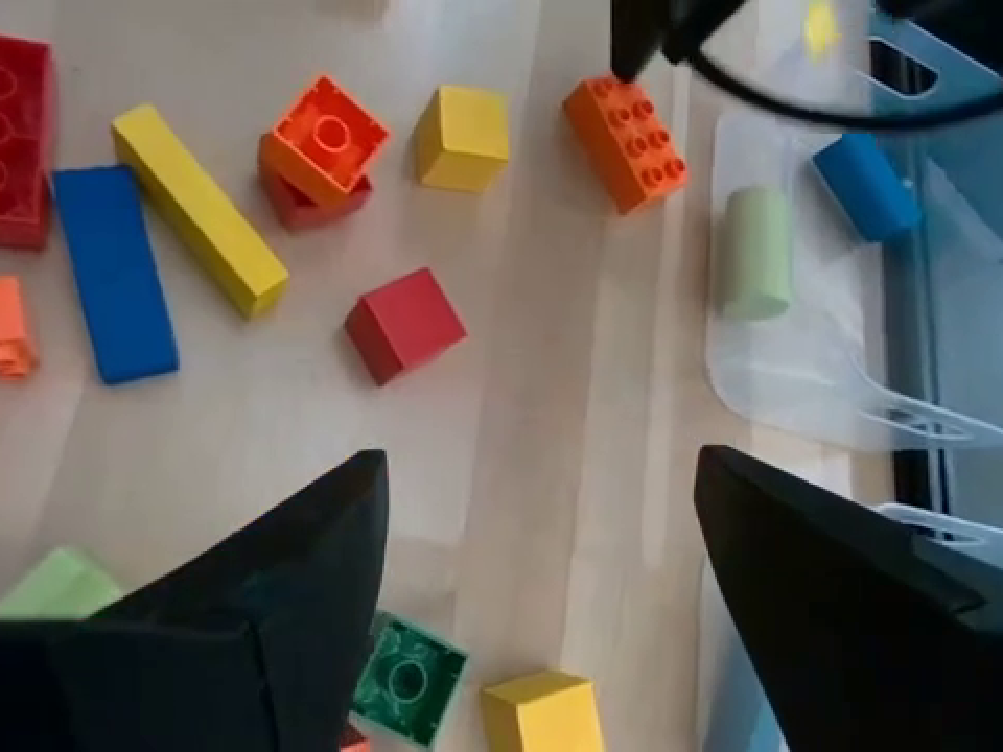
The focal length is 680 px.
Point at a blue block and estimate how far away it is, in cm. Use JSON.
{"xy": [128, 322], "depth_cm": 22.0}
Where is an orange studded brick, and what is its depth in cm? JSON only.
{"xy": [638, 166], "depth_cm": 32.0}
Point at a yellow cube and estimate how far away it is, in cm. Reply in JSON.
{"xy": [462, 143], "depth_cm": 27.1}
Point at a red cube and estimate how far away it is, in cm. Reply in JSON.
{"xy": [402, 324], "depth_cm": 24.1}
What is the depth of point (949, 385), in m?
0.363
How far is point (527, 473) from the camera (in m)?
0.279
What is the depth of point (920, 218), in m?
0.393
